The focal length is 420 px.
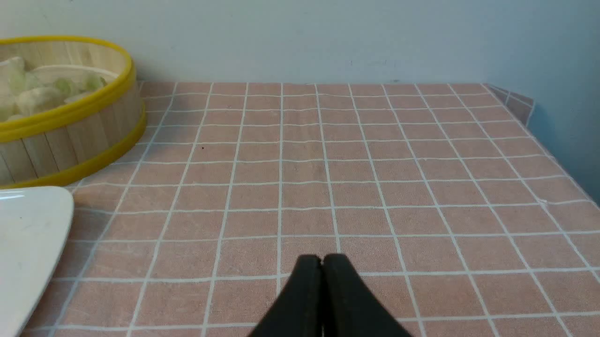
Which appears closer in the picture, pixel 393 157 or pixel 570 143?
pixel 393 157

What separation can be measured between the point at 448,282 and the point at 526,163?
219 mm

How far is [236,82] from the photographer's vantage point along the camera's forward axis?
635 millimetres

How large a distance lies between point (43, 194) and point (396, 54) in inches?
18.71

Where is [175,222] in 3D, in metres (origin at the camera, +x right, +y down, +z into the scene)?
(-0.117, 0.040, 0.374)

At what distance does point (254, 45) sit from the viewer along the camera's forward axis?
0.601 metres

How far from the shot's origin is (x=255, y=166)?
450mm

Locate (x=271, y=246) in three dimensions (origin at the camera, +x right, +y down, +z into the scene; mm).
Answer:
(-31, 58, 350)

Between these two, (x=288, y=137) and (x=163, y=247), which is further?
(x=288, y=137)

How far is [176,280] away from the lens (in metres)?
0.320

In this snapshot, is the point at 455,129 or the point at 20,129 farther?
the point at 455,129

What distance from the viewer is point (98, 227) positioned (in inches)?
14.41

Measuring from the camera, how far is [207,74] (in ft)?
2.052

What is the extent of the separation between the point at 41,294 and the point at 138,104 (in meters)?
0.266

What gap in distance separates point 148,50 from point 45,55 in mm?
128

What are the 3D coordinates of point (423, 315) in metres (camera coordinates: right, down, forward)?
(0.080, 0.098, 0.299)

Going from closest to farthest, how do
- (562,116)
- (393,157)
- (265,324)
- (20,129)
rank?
(265,324) → (20,129) → (393,157) → (562,116)

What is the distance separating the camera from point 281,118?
545 millimetres

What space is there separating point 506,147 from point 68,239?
46.2cm

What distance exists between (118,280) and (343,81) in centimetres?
43.5

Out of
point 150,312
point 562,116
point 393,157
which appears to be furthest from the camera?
point 562,116

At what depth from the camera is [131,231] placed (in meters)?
0.362

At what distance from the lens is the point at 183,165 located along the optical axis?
449mm
